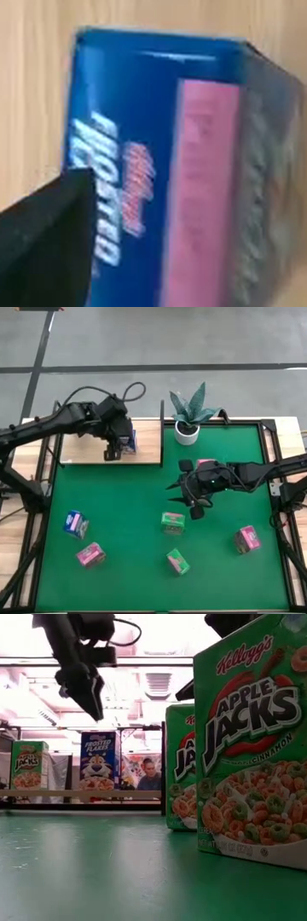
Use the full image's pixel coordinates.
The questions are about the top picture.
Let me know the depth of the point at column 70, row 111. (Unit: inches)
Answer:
about 5.7 inches
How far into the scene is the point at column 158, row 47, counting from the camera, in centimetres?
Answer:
about 13.7 centimetres
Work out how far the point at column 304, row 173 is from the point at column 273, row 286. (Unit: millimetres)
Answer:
about 64 millimetres
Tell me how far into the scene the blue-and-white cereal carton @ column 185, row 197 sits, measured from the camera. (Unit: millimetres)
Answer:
about 135 millimetres
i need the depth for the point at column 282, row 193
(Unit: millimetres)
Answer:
about 196 millimetres
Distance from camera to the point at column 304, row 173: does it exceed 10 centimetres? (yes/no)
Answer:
yes
